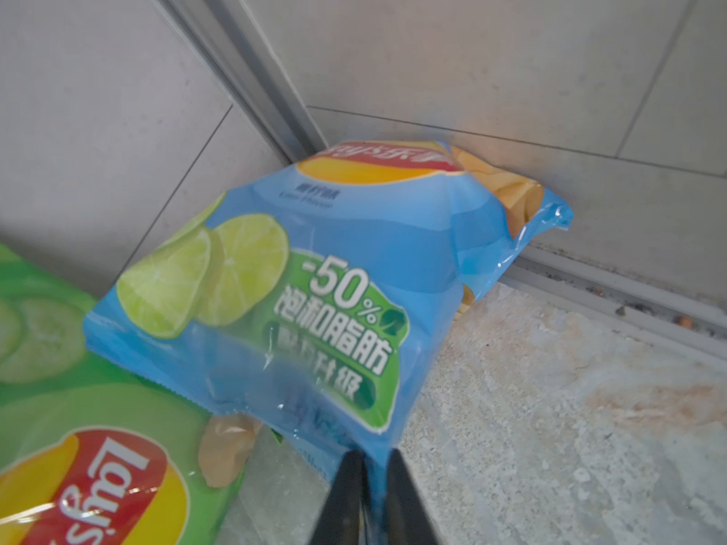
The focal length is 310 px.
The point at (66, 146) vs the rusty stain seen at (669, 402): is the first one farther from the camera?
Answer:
yes
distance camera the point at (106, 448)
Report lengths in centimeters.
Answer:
about 12.6 centimeters
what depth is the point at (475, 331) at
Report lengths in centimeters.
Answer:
about 18.1 centimeters
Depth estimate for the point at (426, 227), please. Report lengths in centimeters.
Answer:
about 12.0 centimeters
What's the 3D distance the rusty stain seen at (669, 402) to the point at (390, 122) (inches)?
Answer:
about 8.0 inches
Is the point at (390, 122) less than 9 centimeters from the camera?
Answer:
no
